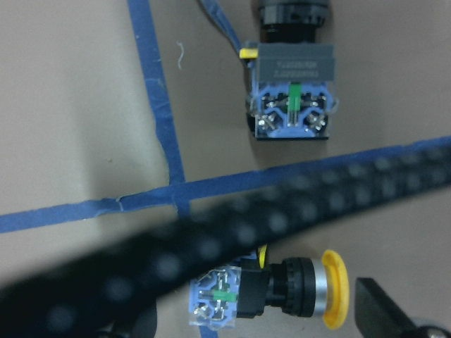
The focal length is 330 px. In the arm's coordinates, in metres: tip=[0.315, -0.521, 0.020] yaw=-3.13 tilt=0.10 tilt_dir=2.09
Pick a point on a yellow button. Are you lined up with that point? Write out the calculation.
Yellow button: at (289, 299)
Going straight down, the gripper lands at: (252, 287)
Error right in the image ≈ 0.018 m
Error up in the image ≈ -0.007 m
Image right, in the arm's axes = (cos(yaw), sin(yaw)) = (cos(-3.13), sin(-3.13)) = (-1.000, -0.012)
Image up, in the arm's axes = (-sin(yaw), cos(yaw)) = (0.012, -1.000)
Move = error right · image right + error up · image up = 0.018 · (-1.000, -0.012) + (-0.007) · (0.012, -1.000) = (-0.018, 0.007) m
New position = tip + move = (0.315, -0.521) + (-0.018, 0.007) = (0.297, -0.514) m
Distance to move = √((-0.018)² + 0.007²) = 0.019 m
Lined up (within 0.02 m)? 0.019 < 0.02, so yes
